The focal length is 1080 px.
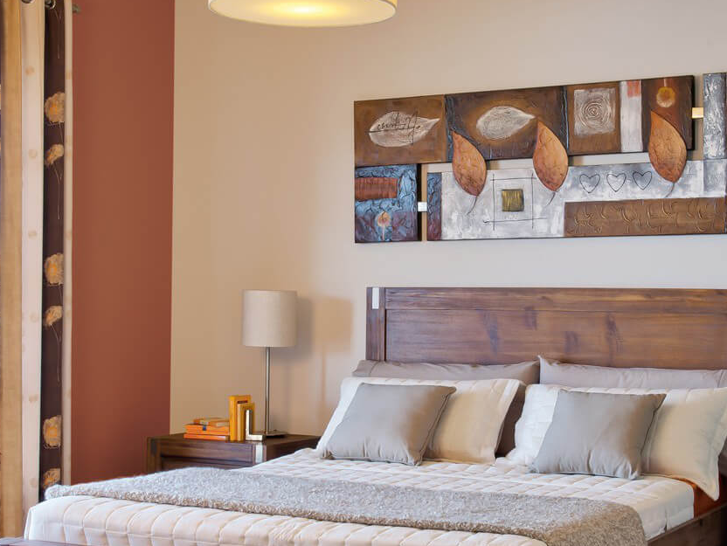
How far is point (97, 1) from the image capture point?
506 cm

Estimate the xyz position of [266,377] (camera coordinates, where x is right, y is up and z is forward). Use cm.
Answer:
(-46, -50, 510)

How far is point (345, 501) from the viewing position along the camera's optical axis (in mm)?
3223

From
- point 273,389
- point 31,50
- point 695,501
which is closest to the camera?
point 695,501

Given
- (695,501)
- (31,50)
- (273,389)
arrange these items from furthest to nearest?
(273,389), (31,50), (695,501)

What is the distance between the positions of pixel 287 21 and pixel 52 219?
6.07ft

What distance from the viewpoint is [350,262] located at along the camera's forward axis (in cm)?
516

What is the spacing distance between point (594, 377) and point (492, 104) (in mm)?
1315

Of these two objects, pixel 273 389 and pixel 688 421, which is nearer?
pixel 688 421

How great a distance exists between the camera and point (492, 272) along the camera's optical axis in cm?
485

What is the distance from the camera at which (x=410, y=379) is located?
15.3 feet

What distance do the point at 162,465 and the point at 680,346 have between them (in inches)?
93.1

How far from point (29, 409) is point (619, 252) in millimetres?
2551

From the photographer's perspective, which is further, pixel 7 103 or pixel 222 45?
pixel 222 45

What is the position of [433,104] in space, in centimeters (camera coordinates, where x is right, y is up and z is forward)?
(32, 78, 497)

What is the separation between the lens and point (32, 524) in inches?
130

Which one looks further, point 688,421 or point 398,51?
point 398,51

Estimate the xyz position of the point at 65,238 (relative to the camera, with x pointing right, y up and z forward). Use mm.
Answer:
(-1279, 147, 4632)

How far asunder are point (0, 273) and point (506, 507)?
231cm

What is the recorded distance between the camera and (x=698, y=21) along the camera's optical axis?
14.6 ft

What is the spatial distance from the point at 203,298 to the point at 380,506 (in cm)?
257

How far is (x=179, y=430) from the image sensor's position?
5.54 metres

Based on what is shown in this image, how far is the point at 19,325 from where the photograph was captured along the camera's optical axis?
4343mm
